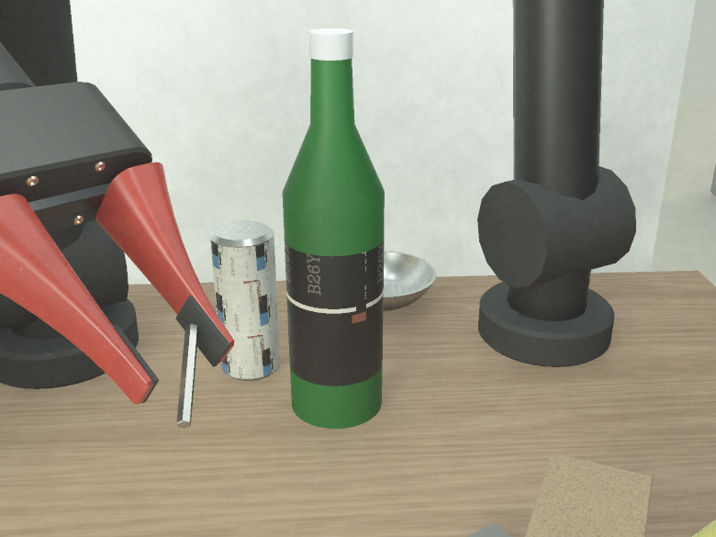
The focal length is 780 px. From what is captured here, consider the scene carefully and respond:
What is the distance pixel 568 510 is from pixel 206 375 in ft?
1.21

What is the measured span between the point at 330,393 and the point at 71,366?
0.766 ft

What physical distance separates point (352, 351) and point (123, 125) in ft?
0.91

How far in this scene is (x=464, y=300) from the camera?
82.8 cm

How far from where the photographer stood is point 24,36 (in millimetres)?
537

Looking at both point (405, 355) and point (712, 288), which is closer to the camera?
point (405, 355)

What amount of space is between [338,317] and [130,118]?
0.49 metres

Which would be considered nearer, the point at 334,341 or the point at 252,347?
the point at 334,341

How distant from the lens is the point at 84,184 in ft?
1.19

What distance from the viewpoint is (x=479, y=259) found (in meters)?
1.03

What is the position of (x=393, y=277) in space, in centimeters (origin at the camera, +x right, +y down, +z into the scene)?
(3.9, 1.0, 85.9)

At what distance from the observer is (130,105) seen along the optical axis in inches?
36.48

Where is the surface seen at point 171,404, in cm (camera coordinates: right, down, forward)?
(-15.7, 11.4, 65.3)

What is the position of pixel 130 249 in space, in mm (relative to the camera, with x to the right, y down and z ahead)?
(-108, -9, 369)

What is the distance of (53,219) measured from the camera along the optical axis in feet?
1.21

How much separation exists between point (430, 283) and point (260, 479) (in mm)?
304

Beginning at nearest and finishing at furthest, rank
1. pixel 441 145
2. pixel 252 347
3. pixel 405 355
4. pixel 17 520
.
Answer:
pixel 17 520, pixel 252 347, pixel 405 355, pixel 441 145

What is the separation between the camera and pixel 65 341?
0.68 meters

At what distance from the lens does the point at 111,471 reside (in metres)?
0.57

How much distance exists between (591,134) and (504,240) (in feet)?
0.39

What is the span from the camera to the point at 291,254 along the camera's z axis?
57.6cm

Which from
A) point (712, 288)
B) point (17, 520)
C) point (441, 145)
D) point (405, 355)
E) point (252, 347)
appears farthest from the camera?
point (441, 145)
